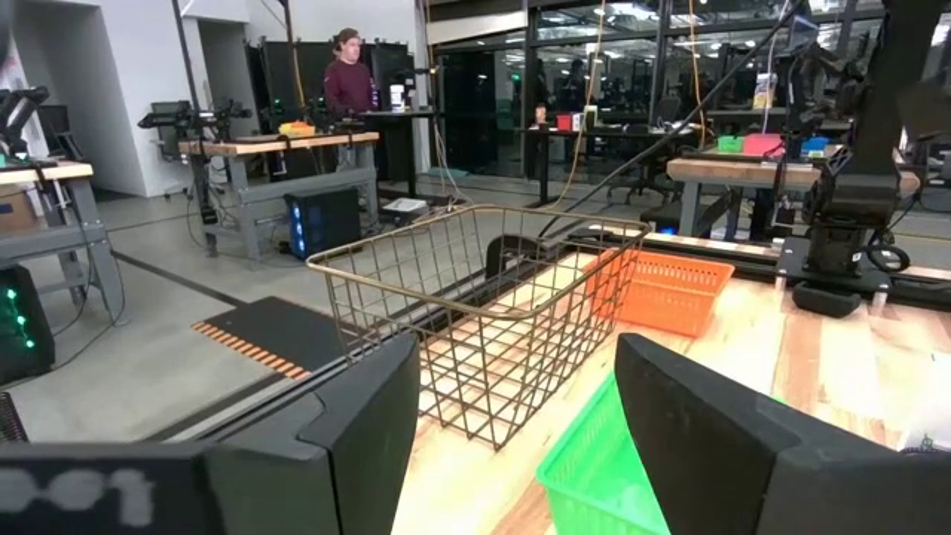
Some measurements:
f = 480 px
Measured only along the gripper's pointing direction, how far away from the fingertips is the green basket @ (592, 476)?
Approximately 0.154 m.
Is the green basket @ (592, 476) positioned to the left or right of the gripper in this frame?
I'd say right.
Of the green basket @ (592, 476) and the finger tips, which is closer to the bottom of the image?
The green basket @ (592, 476) is closer to the bottom edge than the finger tips.
